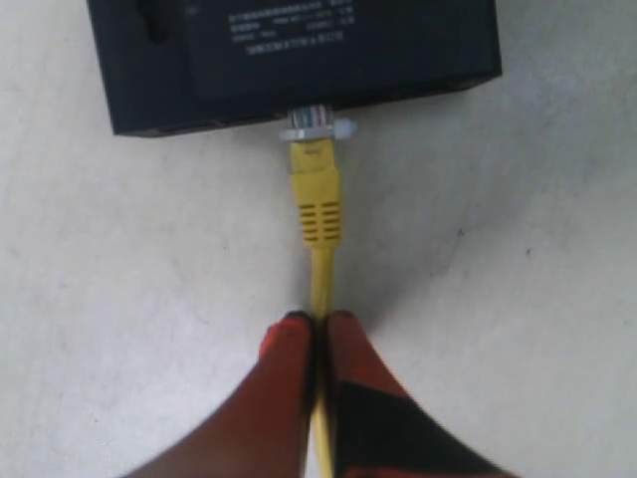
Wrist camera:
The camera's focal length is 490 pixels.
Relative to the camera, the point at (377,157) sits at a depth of 12.3 cm.
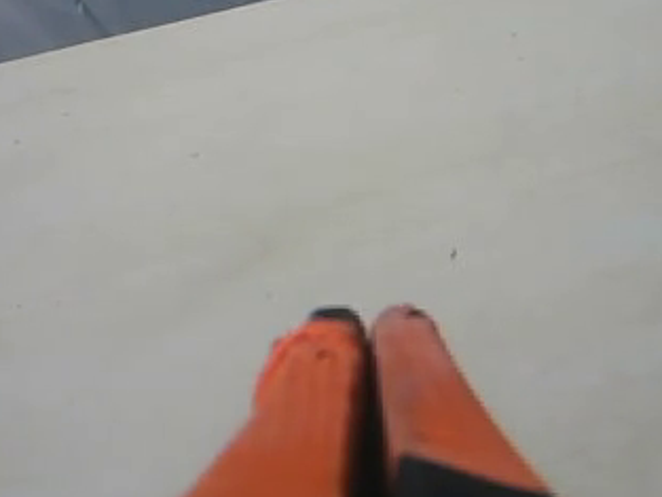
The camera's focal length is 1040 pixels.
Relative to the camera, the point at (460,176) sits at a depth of 55.3 cm.
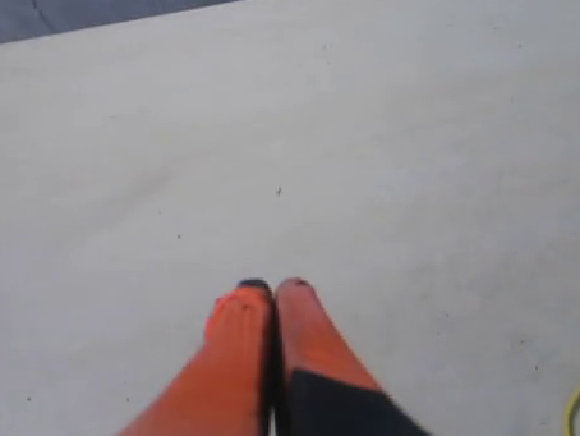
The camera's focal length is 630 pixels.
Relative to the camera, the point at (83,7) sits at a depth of 71.6 cm.
